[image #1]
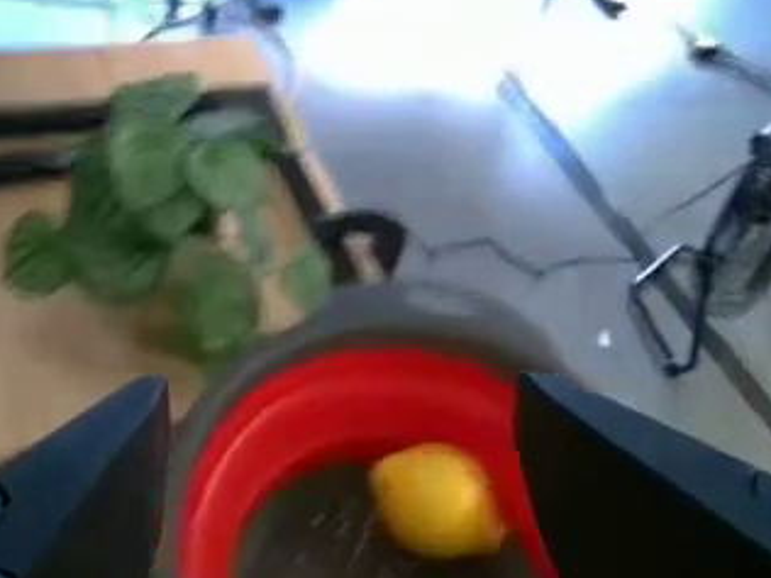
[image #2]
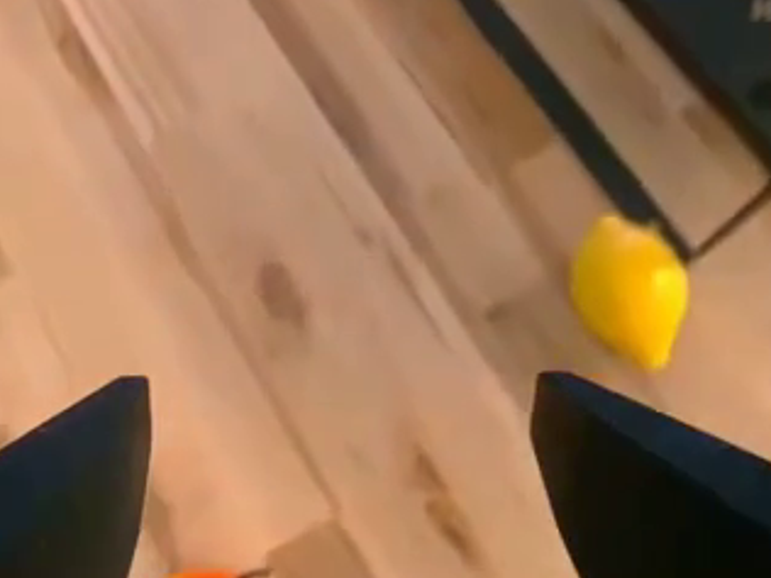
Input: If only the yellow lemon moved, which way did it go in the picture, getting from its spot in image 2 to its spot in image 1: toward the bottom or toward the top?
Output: toward the bottom
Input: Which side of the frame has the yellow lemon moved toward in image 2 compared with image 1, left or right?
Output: right
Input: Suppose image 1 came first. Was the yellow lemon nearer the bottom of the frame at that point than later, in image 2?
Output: yes
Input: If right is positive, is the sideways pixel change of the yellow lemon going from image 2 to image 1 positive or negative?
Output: negative
